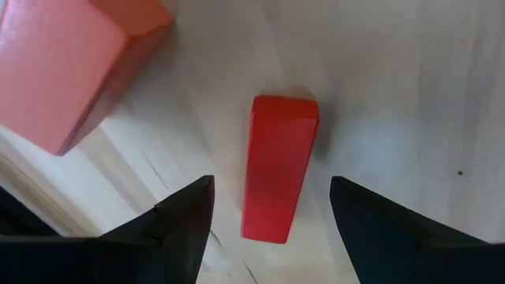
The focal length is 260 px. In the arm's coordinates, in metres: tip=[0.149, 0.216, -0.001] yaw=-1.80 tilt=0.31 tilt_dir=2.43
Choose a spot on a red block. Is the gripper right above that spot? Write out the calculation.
Red block: at (285, 117)
Where the gripper would land: (278, 188)
Error right in the picture ≈ 0.001 m
Error up in the picture ≈ 0.035 m
Picture right, in the arm's axes = (cos(yaw), sin(yaw)) = (cos(-1.80), sin(-1.80)) = (-0.227, -0.974)
Picture up, in the arm's axes = (-sin(yaw), cos(yaw)) = (0.974, -0.227)
Move = error right × picture right + error up × picture up = 0.001 × (-0.227, -0.974) + 0.035 × (0.974, -0.227) = (0.034, -0.009) m
Goal = tip + move = (0.149, 0.216) + (0.034, -0.009) = (0.183, 0.207) m
Length of the move = √(0.034² + (-0.009)²) = 0.035 m
Lined up (within 0.02 m)? 0.035 ≥ 0.02, so no
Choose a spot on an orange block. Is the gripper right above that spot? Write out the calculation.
Orange block: at (77, 43)
Where the gripper would land: (278, 188)
Error right in the picture ≈ -0.055 m
Error up in the picture ≈ 0.062 m
Picture right, in the arm's axes = (cos(yaw), sin(yaw)) = (cos(-1.80), sin(-1.80)) = (-0.227, -0.974)
Picture up, in the arm's axes = (-sin(yaw), cos(yaw)) = (0.974, -0.227)
Move = error right × picture right + error up × picture up = -0.055 × (-0.227, -0.974) + 0.062 × (0.974, -0.227) = (0.073, 0.039) m
Goal = tip + move = (0.149, 0.216) + (0.073, 0.039) = (0.222, 0.255) m
Length of the move = √(0.073² + 0.039²) = 0.083 m
Lined up (within 0.02 m)? 0.083 ≥ 0.02, so no
